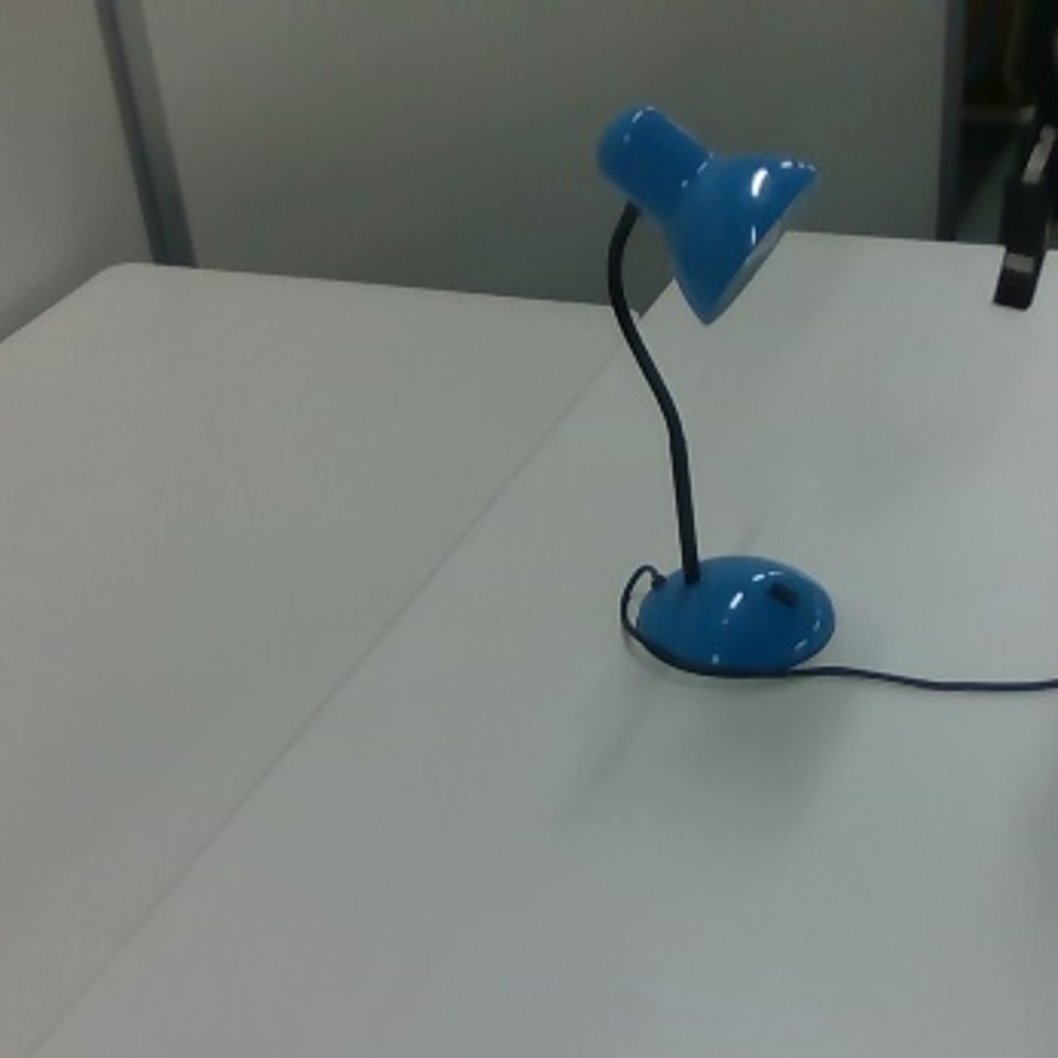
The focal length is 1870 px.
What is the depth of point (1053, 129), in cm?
101.8
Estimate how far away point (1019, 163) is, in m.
1.051
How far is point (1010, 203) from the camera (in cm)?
102.8
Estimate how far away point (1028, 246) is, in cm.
105.8
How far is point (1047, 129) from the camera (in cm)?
101.9
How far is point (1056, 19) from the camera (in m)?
0.991
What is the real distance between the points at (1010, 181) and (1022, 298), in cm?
9.6
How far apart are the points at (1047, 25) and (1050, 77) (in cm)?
2.6
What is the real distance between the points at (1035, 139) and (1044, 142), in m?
0.005
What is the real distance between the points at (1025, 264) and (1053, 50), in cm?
12.5
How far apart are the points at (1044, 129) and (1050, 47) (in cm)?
4.3
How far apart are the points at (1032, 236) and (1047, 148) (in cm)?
5.3
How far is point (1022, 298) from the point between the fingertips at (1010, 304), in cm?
1.5
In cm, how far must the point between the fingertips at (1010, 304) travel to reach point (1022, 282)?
2.5
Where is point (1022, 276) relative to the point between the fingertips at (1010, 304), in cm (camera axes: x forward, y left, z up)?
-2.6, -0.1, 1.0
